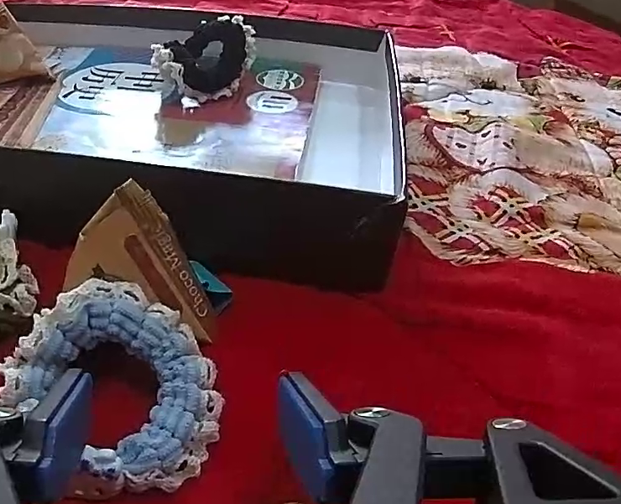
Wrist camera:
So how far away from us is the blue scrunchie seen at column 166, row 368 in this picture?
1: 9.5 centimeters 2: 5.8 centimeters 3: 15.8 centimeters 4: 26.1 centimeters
3
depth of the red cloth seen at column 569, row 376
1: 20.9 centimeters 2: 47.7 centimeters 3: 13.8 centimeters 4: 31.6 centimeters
1
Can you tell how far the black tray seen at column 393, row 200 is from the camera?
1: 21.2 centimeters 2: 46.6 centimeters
1
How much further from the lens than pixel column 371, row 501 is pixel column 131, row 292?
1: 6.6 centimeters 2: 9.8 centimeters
2
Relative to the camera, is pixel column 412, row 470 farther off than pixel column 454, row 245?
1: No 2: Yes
1
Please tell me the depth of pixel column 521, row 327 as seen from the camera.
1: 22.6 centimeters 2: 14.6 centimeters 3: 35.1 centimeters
1
